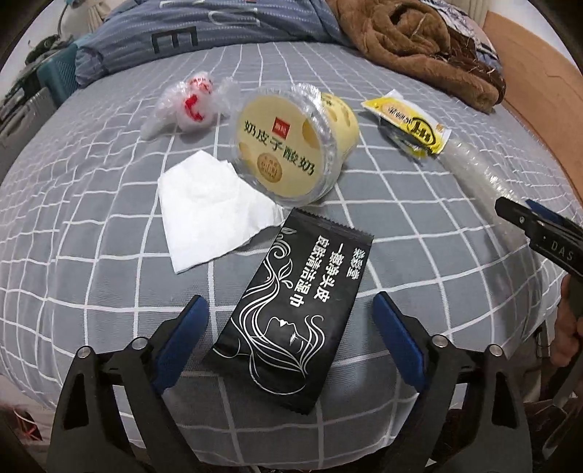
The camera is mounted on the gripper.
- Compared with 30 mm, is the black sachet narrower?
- no
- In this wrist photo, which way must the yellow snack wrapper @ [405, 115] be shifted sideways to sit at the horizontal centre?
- left
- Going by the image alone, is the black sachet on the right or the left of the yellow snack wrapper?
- left
